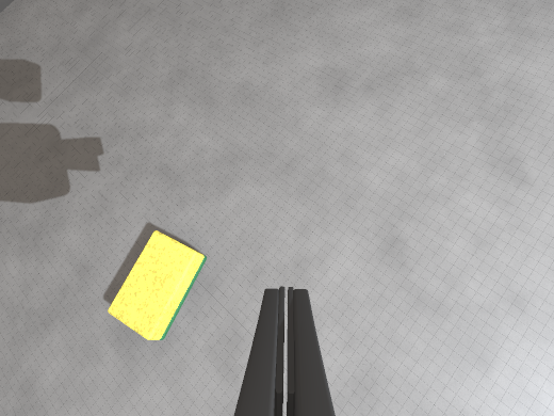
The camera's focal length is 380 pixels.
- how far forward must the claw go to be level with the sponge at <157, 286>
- around 24.4 cm
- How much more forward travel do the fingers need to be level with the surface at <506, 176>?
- around 26.8 cm
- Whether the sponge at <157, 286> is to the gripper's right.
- no
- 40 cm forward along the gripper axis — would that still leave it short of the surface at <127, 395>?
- no
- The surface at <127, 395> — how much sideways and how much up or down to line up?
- 15.5 cm to the left; 25.6 cm down
